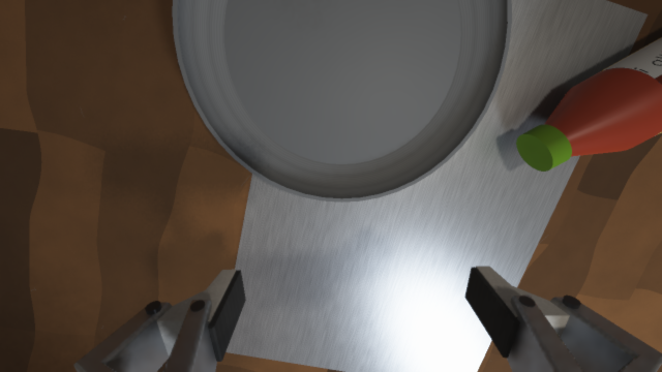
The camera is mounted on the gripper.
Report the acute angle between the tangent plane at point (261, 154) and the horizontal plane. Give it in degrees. 24
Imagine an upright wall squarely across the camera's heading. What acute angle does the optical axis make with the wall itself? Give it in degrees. 15
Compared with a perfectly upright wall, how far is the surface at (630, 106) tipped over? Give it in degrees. 59
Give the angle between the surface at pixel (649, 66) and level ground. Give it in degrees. 56
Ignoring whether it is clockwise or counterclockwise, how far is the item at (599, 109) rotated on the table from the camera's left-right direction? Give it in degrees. 30
